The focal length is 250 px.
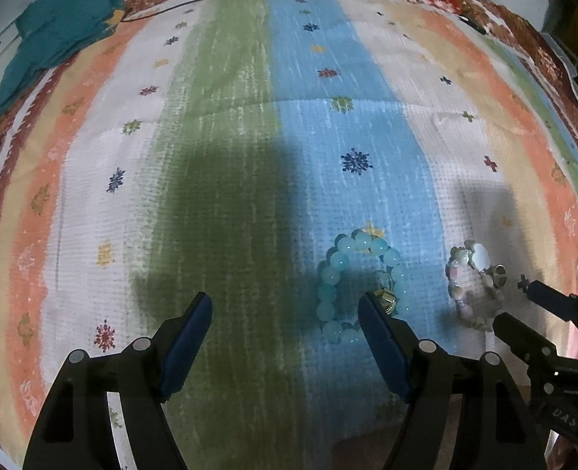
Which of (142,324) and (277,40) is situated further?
(277,40)

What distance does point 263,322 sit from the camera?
135 mm

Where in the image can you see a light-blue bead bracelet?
[335,274]

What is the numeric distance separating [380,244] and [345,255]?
2.5 cm

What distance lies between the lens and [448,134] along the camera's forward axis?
18.0cm

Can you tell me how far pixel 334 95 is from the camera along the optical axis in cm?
19.2

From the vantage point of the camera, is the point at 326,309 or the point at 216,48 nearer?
the point at 326,309

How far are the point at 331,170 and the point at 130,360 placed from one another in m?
0.161

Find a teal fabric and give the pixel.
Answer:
(59, 37)

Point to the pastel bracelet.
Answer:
(466, 290)

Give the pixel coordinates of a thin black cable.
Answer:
(199, 0)

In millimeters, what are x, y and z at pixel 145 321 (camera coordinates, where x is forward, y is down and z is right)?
(129, 54, -89)

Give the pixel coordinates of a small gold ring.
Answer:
(386,299)

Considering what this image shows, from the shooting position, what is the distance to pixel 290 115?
0.603 feet

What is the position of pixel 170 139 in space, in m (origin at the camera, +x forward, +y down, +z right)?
(0.174, -0.077, -0.096)

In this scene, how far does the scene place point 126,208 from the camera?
15.2cm

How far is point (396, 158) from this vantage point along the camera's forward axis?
6.76 inches

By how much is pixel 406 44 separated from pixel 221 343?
0.397 meters

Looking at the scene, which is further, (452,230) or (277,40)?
(277,40)

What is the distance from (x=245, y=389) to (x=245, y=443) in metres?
0.038

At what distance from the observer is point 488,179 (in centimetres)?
16.7

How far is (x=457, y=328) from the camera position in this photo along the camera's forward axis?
0.443 feet
